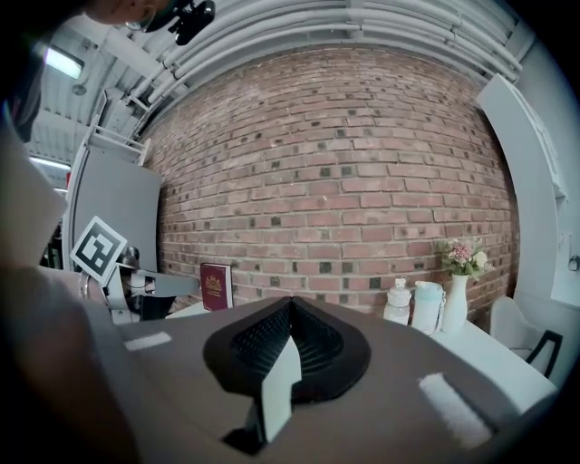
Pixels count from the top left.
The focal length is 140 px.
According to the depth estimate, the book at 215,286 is 0.52 meters from the camera.
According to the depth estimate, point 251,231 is 0.54 meters from the camera.
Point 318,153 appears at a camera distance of 0.49 meters.
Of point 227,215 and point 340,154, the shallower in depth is point 340,154.
